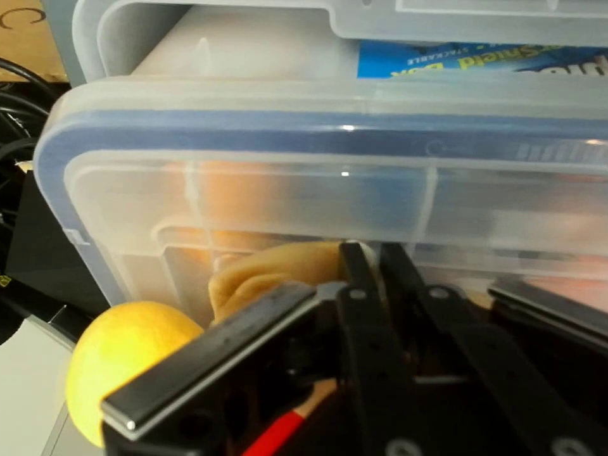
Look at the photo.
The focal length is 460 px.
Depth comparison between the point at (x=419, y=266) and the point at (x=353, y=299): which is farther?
the point at (x=419, y=266)
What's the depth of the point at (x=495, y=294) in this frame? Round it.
around 13 centimeters
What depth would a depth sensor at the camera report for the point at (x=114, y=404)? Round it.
around 9 centimeters
